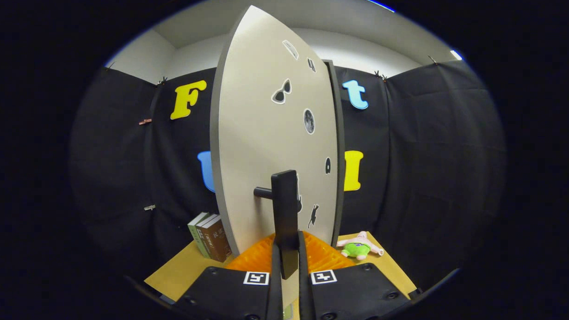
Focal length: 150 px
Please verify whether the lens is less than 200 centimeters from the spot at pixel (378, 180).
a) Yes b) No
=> a
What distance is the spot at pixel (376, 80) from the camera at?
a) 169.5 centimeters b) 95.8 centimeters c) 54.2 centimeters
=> b
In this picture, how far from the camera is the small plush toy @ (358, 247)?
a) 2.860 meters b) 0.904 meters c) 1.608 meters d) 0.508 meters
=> d
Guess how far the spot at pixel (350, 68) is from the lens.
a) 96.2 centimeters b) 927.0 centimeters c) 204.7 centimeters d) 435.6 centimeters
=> a
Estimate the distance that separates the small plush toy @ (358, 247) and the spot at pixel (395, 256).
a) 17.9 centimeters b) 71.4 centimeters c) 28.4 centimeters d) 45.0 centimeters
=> b
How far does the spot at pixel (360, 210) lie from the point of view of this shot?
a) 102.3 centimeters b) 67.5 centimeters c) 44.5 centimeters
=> a
